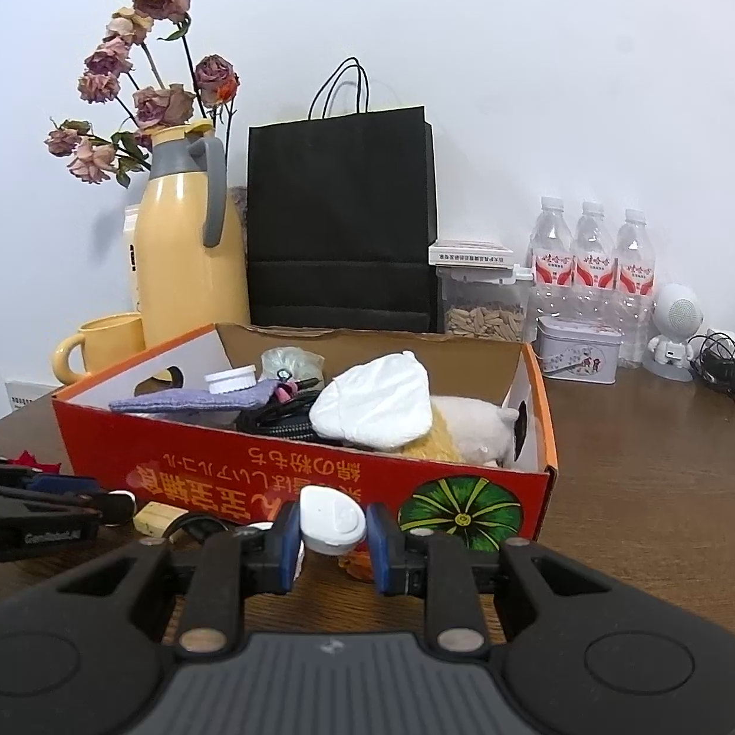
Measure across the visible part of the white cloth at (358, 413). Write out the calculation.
True size ≈ 7.1 cm
Edge pixels: (314, 429), (428, 388)
Size in pixels = √((428 - 314)² + (429 - 388)²) = 121 px
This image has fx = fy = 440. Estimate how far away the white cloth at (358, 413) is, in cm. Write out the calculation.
Distance from the camera = focal length × true size / size in pixels = 440 × 7.1 / 121 = 25.8 cm
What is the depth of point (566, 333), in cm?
46.1
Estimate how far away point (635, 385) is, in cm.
46.0
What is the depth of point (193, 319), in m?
0.476
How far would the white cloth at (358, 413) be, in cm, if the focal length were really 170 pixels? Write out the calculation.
Distance from the camera = focal length × true size / size in pixels = 170 × 7.1 / 121 = 10.0 cm
